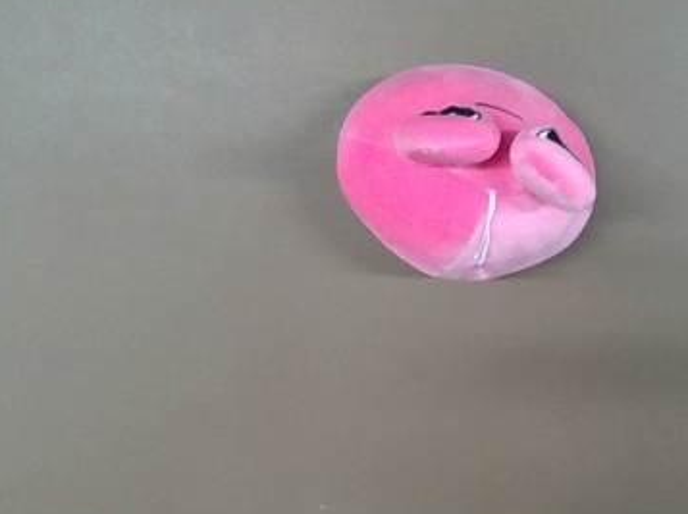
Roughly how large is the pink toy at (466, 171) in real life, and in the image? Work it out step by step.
Actual size: about 16.9 cm
Edge pixels: (380, 85), (551, 255)
Size in the image = sqrt((551 - 380)^2 + (255 - 85)^2) = 241 px
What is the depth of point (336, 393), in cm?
65.0
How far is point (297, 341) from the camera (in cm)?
64.2
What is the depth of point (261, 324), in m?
0.64
